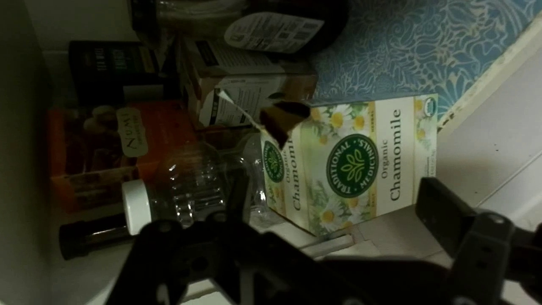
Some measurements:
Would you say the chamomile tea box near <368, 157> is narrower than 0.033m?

nope

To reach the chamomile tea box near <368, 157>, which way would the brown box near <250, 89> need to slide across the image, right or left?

right

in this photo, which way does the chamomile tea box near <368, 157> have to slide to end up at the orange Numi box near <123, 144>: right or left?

left

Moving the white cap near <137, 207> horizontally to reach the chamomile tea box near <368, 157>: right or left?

right

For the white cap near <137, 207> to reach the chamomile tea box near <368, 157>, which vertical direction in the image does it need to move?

up

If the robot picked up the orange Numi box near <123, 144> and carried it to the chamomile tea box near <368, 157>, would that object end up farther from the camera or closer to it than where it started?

closer

